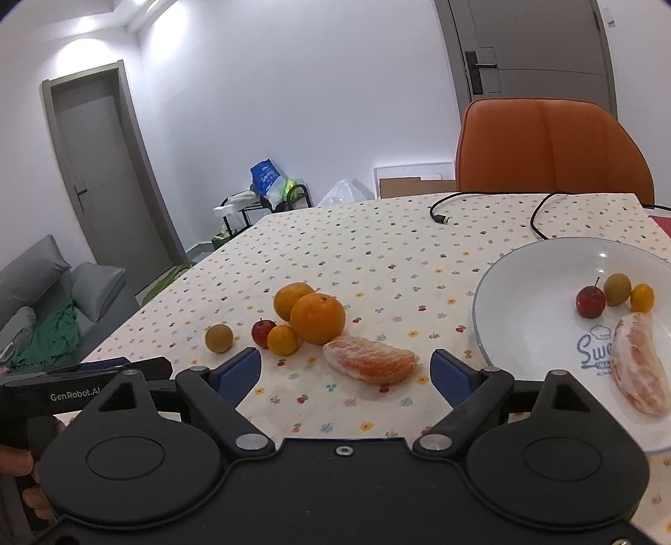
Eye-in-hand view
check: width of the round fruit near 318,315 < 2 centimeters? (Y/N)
N
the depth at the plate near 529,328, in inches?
7.8 inches
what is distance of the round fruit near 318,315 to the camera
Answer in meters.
0.236 meters
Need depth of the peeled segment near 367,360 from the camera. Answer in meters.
0.197 meters
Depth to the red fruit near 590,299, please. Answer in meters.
0.182 meters
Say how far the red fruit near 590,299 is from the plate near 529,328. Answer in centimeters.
5.7 centimeters
